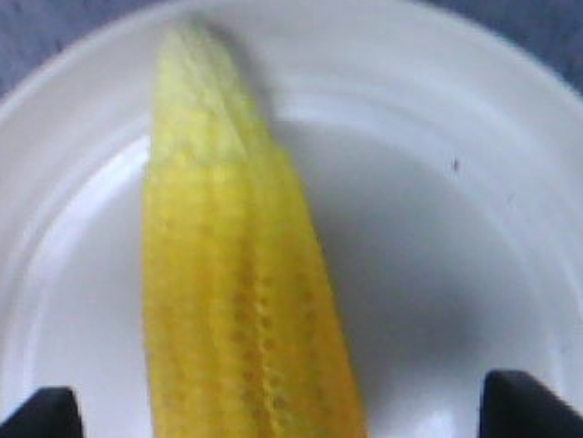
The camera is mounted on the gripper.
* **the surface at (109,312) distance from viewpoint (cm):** 22.9
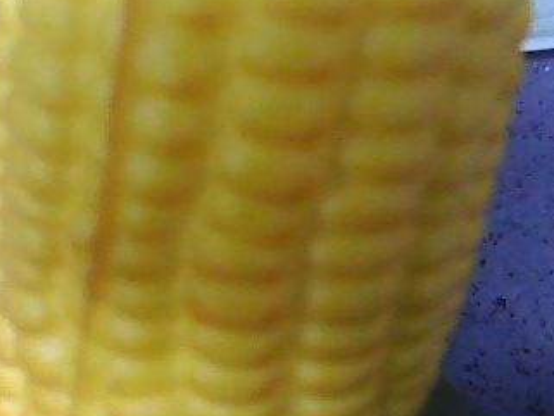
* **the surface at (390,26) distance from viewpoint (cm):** 6.5
